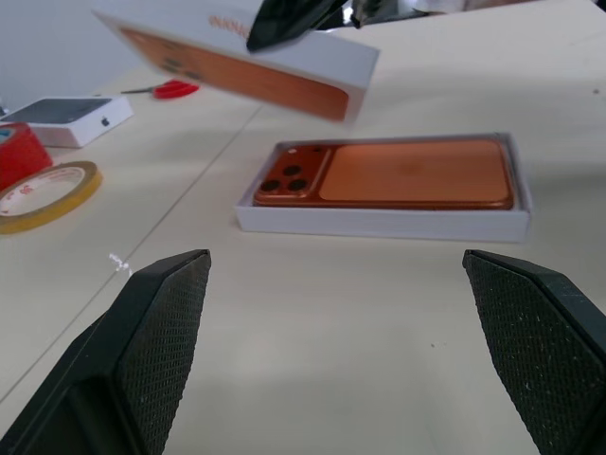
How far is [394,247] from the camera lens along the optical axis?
0.220 metres

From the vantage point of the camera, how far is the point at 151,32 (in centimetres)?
21.7

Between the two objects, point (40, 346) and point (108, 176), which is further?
point (108, 176)

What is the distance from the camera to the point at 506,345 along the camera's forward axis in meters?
0.082

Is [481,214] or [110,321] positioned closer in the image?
[110,321]

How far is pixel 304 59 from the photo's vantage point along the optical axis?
20.8 cm

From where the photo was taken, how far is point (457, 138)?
0.839 ft

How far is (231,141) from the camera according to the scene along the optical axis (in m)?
0.377

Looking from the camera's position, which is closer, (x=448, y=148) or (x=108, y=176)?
(x=448, y=148)

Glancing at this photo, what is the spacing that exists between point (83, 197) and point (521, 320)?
0.369 metres

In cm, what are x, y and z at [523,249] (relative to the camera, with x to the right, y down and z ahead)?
(11.9, 1.1, 20.0)

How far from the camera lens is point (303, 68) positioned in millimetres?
210

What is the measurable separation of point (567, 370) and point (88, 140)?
20.54 inches

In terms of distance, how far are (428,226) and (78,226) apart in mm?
282

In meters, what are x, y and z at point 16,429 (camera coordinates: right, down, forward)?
(-0.040, 0.028, 0.052)

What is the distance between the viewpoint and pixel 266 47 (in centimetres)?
20.4

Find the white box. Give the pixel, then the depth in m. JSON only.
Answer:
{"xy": [379, 223], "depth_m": 0.224}
